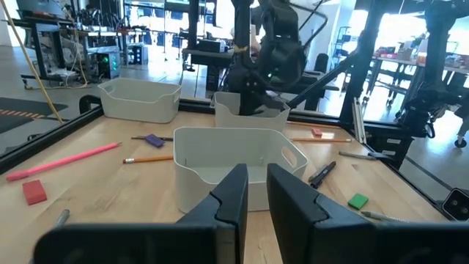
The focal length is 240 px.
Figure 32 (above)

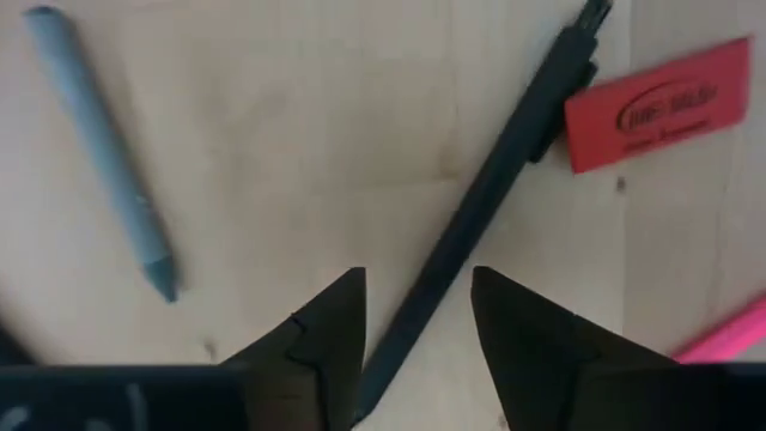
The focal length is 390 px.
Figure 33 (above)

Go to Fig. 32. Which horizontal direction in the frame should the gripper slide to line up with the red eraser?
left

